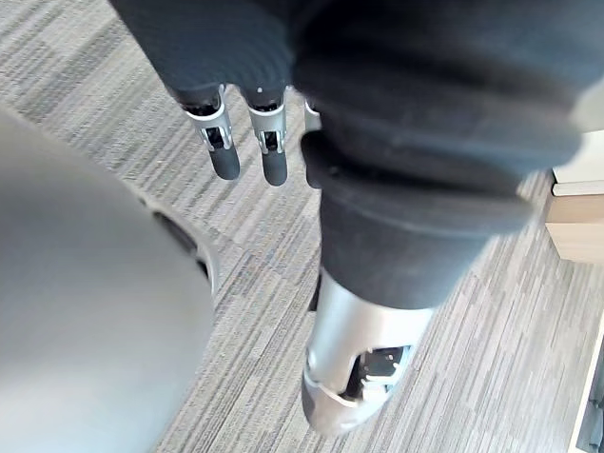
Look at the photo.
nearer the camera? the spot at [140, 364] or the spot at [181, 59]
Answer in a sentence.
Answer: The spot at [181, 59] is closest.
Please tell me the depth of the spot at [213, 101] as seen from the camera. Tell me briefly.
Answer: Around 5.6 in.
What is the distance between the camera and the spot at [483, 364]? Tell me briefly.
Answer: Looks like 51.0 in.
please estimate depth for the spot at [274, 100]
Tell me briefly.
Answer: 5.5 in from the camera.
Estimate, in the real 3D scene, the distance from the spot at [213, 101] to the spot at [274, 100]. Answer in a sentence.
Answer: The distance is about 1.2 in.
The spot at [365, 162] — depth? Tell me briefly.
Answer: Roughly 2.1 in.
Depth of the spot at [133, 424] from the viewer? Answer in a sentence.
Answer: The camera is 5.6 in from the spot at [133, 424].
Kindly provide the distance between the spot at [181, 59] and the spot at [365, 162]. Answer in a sentence.
Answer: It comes to 1.9 in.
